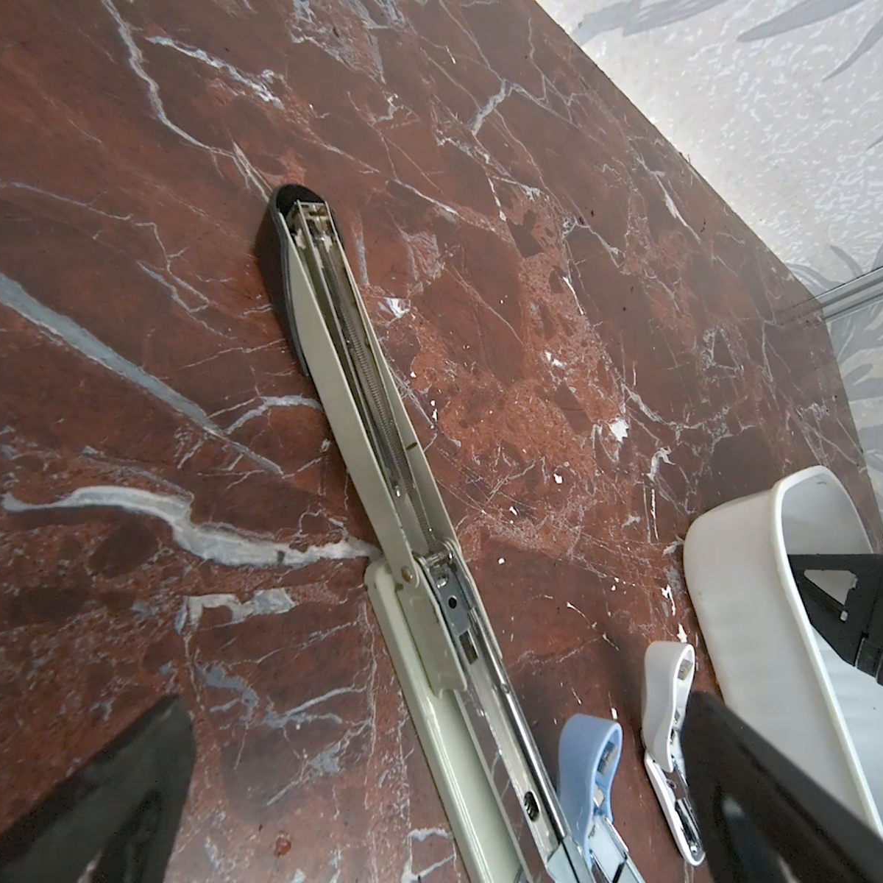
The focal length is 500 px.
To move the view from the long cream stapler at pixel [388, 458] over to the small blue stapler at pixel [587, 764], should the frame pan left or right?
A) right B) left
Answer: A) right
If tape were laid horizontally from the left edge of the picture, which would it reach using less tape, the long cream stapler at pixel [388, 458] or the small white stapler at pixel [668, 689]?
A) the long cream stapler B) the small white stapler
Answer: A) the long cream stapler
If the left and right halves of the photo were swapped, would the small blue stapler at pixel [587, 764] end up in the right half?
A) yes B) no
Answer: B) no
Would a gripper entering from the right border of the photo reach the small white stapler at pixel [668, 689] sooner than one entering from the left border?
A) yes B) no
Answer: A) yes
